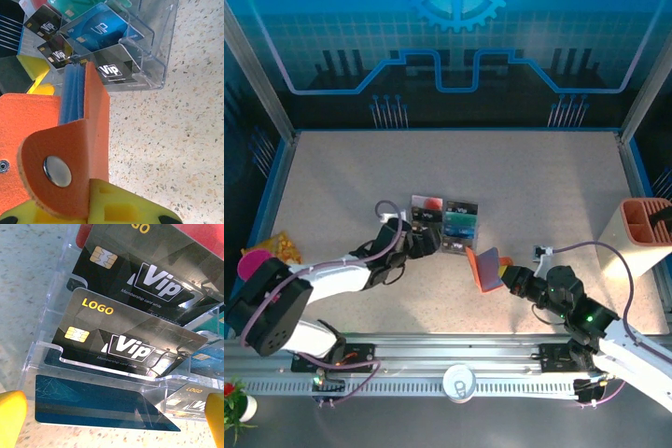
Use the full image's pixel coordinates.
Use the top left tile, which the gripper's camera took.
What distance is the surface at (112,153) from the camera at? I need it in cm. The camera is 25.5cm from the surface at (112,153).
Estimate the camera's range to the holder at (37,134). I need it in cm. Approximately 6.3cm.
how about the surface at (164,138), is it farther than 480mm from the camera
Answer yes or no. No
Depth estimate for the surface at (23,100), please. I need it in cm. That's 14.7cm.
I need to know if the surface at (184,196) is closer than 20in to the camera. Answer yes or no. Yes
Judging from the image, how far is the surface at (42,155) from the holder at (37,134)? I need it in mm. Around 6mm, point to point.
